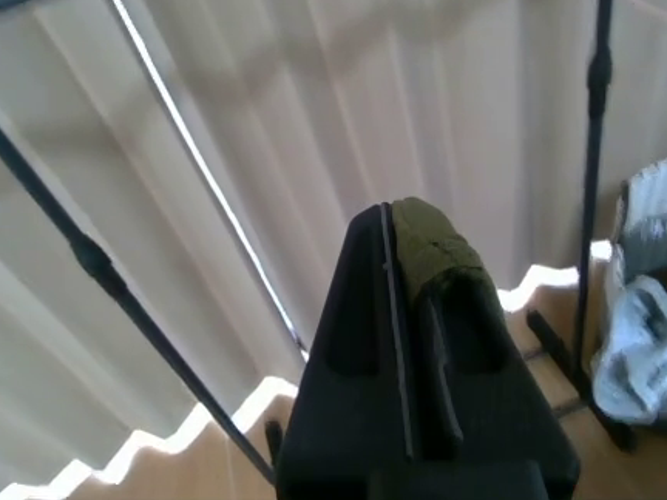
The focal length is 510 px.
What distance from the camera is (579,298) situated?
984 mm

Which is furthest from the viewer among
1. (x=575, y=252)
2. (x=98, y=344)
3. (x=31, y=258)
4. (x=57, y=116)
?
(x=575, y=252)

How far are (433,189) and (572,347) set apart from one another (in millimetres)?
487

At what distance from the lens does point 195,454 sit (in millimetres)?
1316

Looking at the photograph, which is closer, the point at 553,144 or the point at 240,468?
the point at 553,144

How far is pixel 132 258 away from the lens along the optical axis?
3.110ft

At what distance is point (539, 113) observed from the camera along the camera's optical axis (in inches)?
38.36

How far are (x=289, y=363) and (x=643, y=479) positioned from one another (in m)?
0.804

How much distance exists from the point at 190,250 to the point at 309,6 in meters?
0.514

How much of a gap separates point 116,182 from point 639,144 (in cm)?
111.0

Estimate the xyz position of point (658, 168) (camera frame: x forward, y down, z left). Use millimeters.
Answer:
(949, -157, -628)

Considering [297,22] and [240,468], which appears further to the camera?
[240,468]

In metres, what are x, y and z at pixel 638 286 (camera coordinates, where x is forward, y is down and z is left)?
(0.693, 0.051, -0.427)

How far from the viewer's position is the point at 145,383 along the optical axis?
1214 millimetres

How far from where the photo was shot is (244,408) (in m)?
1.328

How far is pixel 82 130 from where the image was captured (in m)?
0.805

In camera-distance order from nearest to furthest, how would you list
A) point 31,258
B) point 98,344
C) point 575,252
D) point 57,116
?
1. point 57,116
2. point 31,258
3. point 98,344
4. point 575,252

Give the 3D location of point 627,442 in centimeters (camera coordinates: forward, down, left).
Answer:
(102.0, 39.8, -60.6)

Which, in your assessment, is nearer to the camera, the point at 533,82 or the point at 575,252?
the point at 533,82

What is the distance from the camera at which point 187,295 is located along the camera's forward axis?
3.523 ft

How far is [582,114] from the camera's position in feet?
3.302

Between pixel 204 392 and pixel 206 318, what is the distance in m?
0.313

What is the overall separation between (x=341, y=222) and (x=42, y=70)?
1.826ft
